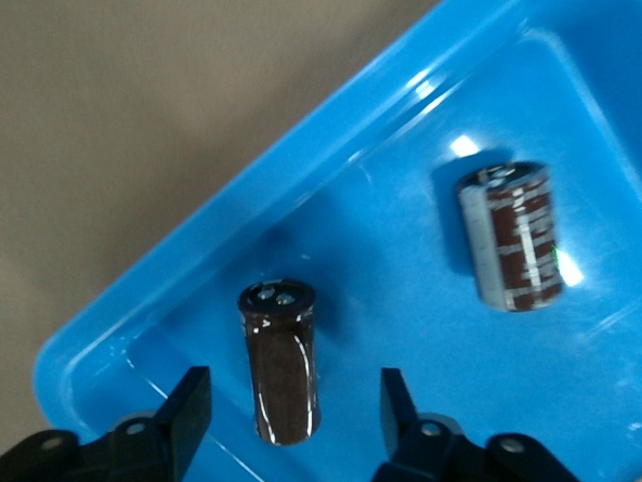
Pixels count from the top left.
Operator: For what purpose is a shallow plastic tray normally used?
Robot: It is normally used to hold, sort or carry small items.
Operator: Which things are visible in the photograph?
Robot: Two cylindrical capacitors, a blue tray, black gripper fingers and a brownish surface
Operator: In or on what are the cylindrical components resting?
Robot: In the blue tray
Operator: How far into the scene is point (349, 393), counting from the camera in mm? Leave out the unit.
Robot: 193
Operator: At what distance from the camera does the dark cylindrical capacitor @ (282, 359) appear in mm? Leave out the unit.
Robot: 155
